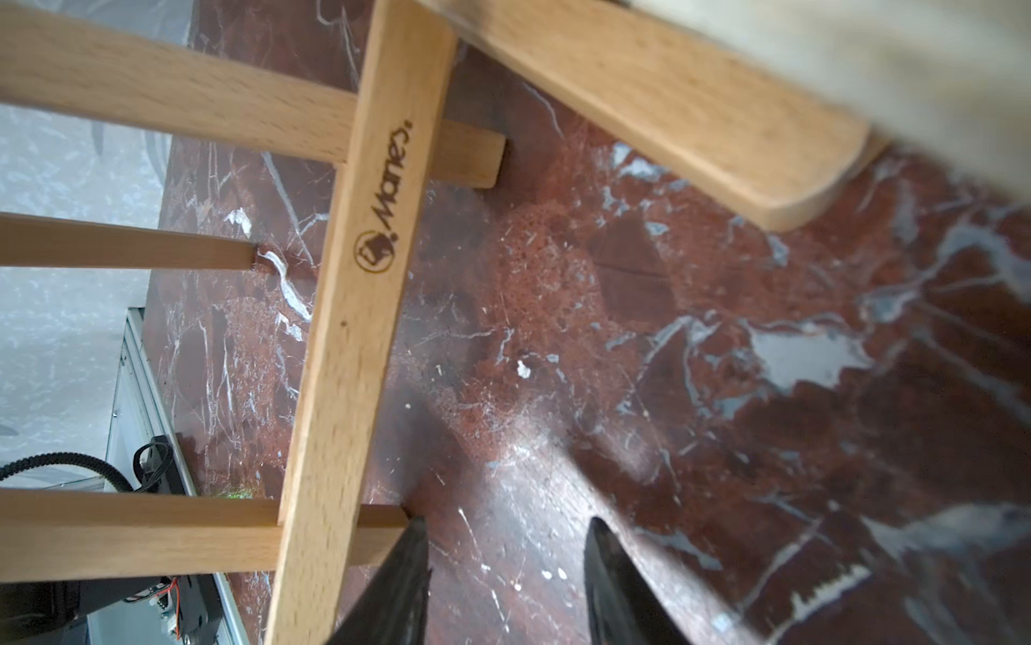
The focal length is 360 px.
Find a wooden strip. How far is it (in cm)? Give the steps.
Pixel: (377, 195)
Endpoints: (313, 317), (392, 332)
Size in pixels = √((392 - 313)² + (332 - 317)²) = 80 px
True size ≈ 2.2 cm
Distance = focal length × true size / size in pixels = 360 × 2.2 / 80 = 9.9 cm
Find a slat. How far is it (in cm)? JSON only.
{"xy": [764, 146], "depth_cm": 6.4}
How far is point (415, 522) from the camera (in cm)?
9.2
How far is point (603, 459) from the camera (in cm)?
11.4
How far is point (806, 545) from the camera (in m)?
0.086
